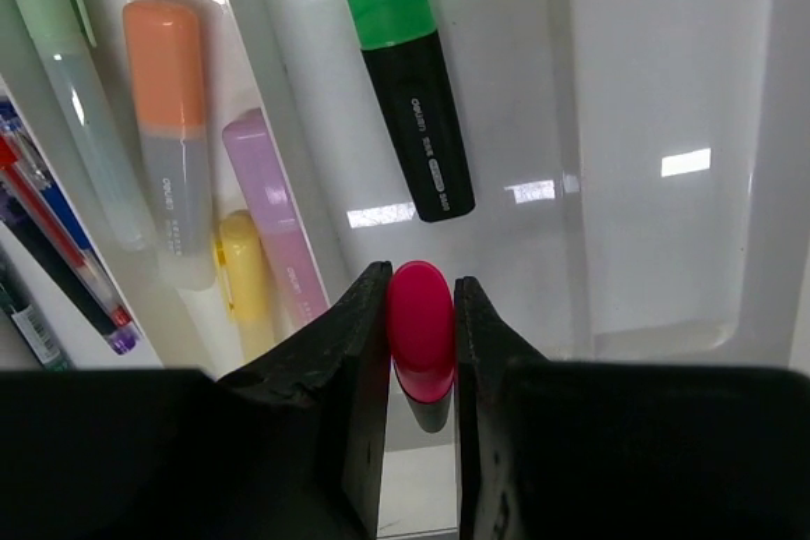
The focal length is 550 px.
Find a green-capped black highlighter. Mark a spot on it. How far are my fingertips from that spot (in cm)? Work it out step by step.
Where the fingertips would meet: at (424, 281), depth ≈ 14.9 cm
Green-capped black highlighter: at (402, 69), depth ≈ 18.7 cm
Forward = object depth - fingertip depth = 18.7 - 14.9 = 3.8 cm
Right of the fingertips ≈ -0.9 cm
Down from the fingertips ≈ -6.8 cm
Straight-line distance = sqrt(forward^2 + right^2 + down^2) = sqrt(3.8^2 + (-0.9)^2 + (-6.8)^2) = 7.8 cm
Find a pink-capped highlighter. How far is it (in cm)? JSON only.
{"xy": [421, 338], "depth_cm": 11.8}
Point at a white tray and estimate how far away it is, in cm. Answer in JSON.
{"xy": [803, 90], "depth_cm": 21.4}
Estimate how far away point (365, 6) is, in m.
0.177
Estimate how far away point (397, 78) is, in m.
0.189
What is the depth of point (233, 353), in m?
0.268
